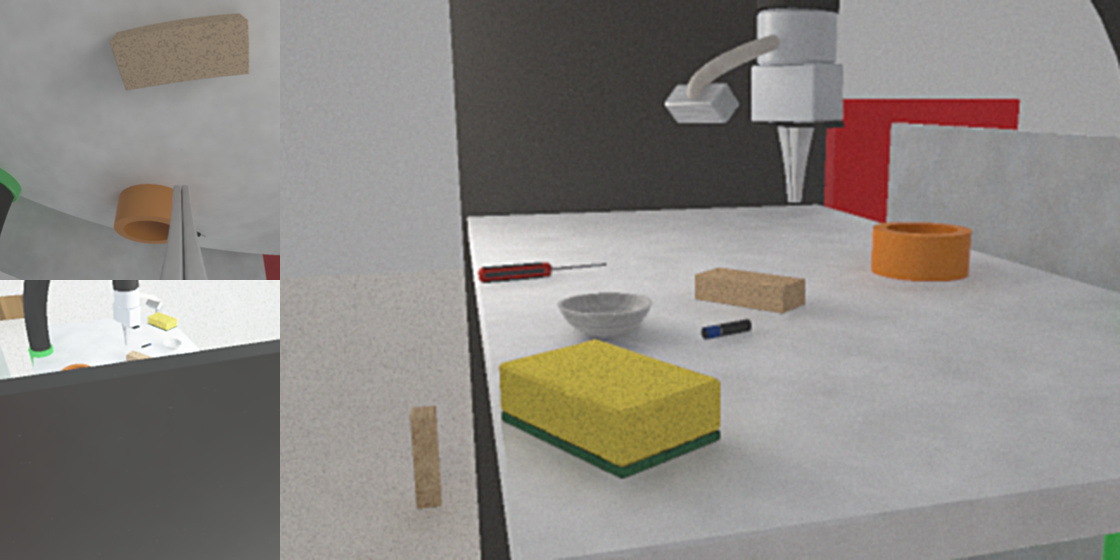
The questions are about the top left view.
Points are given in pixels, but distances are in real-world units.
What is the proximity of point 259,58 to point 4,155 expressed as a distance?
34.5 centimetres

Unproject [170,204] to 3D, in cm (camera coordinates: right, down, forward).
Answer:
(3.8, 8.3, 27.7)

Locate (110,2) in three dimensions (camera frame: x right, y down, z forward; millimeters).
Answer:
(-25, -102, 144)

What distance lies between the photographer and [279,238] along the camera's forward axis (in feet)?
1.373

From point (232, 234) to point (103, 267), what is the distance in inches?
12.43

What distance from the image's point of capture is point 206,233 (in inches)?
15.77

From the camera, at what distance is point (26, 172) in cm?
31.7

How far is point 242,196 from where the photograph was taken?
297mm

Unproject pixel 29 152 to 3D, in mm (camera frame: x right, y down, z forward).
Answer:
(-150, 16, 279)

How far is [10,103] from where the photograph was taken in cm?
22.3

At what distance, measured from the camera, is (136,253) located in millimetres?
542

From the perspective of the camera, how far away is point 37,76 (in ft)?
0.643

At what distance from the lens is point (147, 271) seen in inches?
20.34

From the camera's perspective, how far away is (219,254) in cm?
62.7
